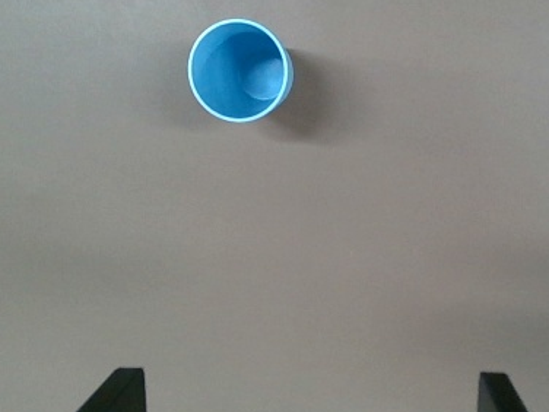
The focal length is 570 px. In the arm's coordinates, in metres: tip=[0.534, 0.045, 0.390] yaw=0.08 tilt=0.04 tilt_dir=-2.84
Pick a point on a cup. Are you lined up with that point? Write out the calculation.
Cup: pixel (241, 72)
Going straight down, the gripper lands at: (356, 188)
Offset right in the picture ≈ -0.108 m
Offset up in the picture ≈ 0.113 m
Picture right, in the arm's axes = (cos(yaw), sin(yaw)) = (cos(0.08), sin(0.08)) = (0.997, 0.080)
Picture up, in the arm's axes = (-sin(yaw), cos(yaw)) = (-0.080, 0.997)
Move = offset right × picture right + offset up × picture up = -0.108 × (0.997, 0.080) + 0.113 × (-0.080, 0.997) = (-0.117, 0.104) m
Goal = tip + move = (0.534, 0.045) + (-0.117, 0.104) = (0.417, 0.149) m
Distance to move = √((-0.117)² + 0.104²) = 0.157 m
Lined up (within 0.02 m)? 0.157 ≥ 0.02, so no
